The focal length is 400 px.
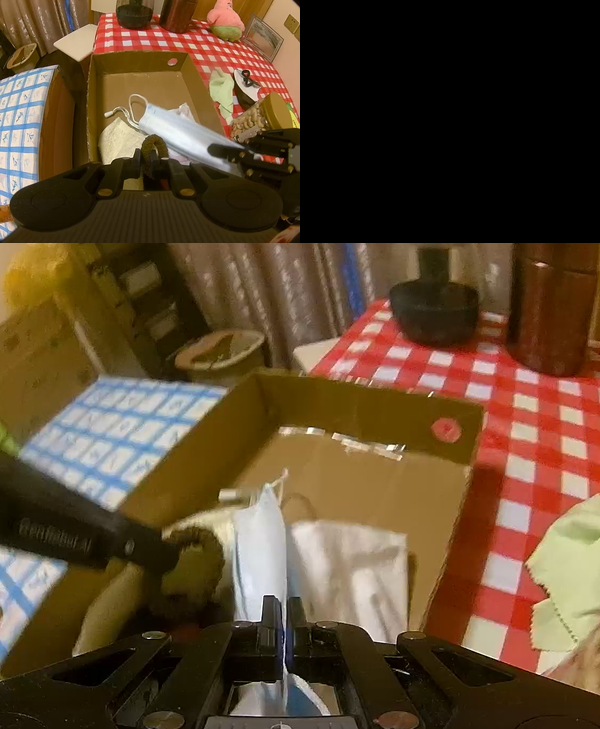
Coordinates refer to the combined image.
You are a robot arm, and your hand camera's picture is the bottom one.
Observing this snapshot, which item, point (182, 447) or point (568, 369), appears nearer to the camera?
point (182, 447)

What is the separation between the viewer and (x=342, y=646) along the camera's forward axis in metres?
0.09

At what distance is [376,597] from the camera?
0.736ft

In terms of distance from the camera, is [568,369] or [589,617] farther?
[568,369]

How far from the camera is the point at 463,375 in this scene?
43.0 centimetres

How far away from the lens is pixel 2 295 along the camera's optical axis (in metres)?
1.23

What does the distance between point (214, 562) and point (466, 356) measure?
0.41 metres

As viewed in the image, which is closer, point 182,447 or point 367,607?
point 367,607

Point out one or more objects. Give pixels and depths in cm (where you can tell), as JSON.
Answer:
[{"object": "blue face mask", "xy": [261, 548]}, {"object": "white cloth", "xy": [350, 573], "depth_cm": 22.6}]

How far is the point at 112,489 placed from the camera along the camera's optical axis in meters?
0.86

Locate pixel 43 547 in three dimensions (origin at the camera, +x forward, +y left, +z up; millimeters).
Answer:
(115, 87, -20)

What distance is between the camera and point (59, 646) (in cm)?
22.8

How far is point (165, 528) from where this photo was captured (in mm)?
309

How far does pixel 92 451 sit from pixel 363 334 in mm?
831

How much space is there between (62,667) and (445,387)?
1.435 feet

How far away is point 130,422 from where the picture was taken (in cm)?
107.2

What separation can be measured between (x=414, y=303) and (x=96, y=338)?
1668 millimetres

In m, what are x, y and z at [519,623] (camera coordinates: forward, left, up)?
(0.226, -0.147, -0.088)
